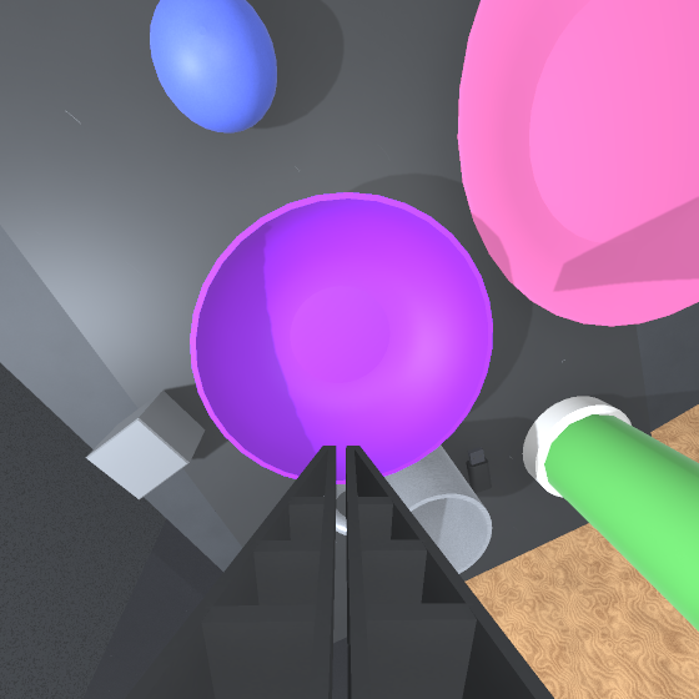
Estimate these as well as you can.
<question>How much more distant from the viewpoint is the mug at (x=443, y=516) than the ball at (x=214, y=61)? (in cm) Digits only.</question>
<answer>11.7</answer>
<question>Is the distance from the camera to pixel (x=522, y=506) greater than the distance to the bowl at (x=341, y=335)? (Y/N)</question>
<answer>Y</answer>
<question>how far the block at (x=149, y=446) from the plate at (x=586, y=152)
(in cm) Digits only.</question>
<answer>33.6</answer>
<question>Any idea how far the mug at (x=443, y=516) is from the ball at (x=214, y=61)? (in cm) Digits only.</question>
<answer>30.3</answer>
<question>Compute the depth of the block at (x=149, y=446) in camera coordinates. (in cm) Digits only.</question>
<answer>20.8</answer>
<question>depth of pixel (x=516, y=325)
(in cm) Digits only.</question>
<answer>26.5</answer>
